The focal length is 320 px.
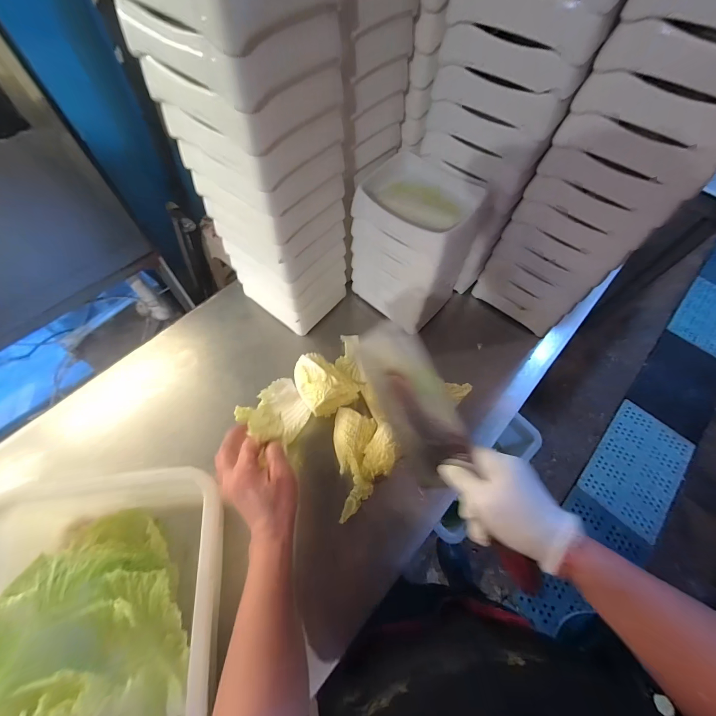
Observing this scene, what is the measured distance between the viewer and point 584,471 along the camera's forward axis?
1.174 meters

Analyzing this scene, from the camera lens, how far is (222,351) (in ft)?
1.912

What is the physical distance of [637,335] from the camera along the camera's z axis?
1.371m

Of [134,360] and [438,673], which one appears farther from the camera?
[134,360]

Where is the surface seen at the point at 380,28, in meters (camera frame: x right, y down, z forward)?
(0.024, -0.345, 0.333)

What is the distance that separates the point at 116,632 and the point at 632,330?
5.968 ft

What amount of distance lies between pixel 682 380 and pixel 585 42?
151.1cm

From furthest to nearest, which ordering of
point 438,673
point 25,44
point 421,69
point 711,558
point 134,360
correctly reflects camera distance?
1. point 711,558
2. point 25,44
3. point 134,360
4. point 421,69
5. point 438,673

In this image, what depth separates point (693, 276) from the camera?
144.6 cm

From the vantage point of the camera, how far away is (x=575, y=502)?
114.4 cm

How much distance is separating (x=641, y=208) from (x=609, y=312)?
4.190ft

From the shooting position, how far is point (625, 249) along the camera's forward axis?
1.306 feet

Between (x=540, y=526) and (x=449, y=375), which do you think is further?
(x=449, y=375)

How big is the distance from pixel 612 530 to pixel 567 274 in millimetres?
1088

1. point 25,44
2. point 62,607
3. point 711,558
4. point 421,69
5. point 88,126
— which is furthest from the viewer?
point 711,558

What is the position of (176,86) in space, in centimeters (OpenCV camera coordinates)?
(-16.6, -24.7, 29.0)

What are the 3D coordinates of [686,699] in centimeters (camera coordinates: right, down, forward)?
(24.0, 24.9, 23.2)

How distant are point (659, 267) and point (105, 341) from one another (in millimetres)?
1826

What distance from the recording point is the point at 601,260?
418 millimetres

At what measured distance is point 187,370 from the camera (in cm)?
56.4

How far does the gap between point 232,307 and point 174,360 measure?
0.447 feet

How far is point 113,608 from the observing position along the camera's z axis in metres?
0.306
